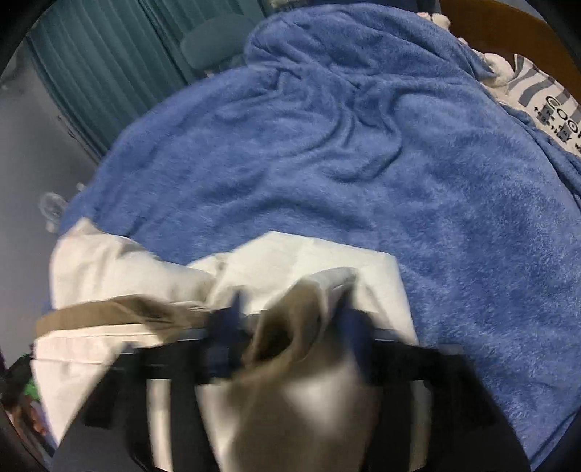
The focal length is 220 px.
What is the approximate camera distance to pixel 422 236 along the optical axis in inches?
7.45

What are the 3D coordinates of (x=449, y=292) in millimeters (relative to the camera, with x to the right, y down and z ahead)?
(136, 46, 153)

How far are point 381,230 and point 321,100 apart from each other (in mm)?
274

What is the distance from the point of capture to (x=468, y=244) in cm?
16.1

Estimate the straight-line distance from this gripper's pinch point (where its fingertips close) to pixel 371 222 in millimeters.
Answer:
135

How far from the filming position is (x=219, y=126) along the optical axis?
1.279 feet

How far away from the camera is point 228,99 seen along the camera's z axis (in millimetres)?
413

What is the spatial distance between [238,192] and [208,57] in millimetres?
916

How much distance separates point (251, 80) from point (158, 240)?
0.409m

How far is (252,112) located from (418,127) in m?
0.297

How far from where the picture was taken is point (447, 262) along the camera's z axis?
0.166 m

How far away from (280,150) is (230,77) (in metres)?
0.358

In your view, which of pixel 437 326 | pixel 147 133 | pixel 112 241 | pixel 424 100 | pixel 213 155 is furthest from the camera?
pixel 147 133

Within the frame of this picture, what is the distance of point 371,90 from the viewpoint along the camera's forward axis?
11.02 inches

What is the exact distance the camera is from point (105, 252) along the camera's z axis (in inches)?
7.04

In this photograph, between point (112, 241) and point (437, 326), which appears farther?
point (112, 241)

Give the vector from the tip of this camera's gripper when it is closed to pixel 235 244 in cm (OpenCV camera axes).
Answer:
(-6.7, -3.0, 13.1)

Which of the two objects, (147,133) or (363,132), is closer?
(363,132)

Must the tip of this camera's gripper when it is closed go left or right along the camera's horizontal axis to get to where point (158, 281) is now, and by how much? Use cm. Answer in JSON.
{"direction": "left", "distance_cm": 11.6}

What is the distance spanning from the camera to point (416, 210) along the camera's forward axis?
206mm

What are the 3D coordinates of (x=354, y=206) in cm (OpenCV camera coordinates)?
(6.8, -3.4, 23.0)

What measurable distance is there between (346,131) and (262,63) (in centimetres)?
33.1

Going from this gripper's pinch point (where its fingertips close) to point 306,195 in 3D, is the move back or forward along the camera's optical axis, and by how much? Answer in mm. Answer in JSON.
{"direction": "forward", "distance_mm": 111}

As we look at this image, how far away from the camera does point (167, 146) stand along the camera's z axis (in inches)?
16.67

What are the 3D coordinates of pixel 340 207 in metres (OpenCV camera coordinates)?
(0.052, -0.033, 0.230)

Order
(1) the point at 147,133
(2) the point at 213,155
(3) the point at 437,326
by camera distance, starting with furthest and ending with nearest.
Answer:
1. (1) the point at 147,133
2. (2) the point at 213,155
3. (3) the point at 437,326
